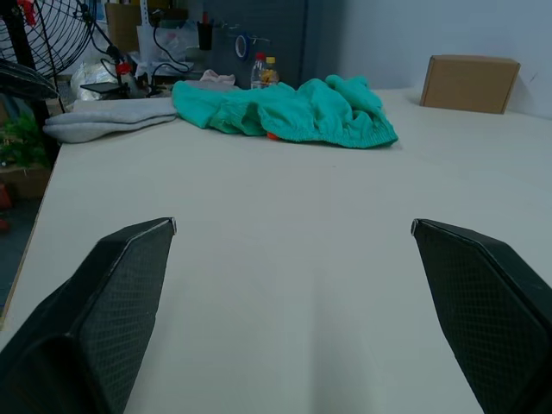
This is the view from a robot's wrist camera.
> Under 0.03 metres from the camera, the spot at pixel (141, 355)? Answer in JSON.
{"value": false}
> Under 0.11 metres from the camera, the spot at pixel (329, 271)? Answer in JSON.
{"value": false}
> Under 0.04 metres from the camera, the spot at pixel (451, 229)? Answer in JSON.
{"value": false}
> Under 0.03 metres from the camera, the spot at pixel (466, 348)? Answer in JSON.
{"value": false}
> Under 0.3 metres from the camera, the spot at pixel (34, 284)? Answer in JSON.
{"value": true}
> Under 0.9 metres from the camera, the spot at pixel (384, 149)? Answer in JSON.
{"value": true}
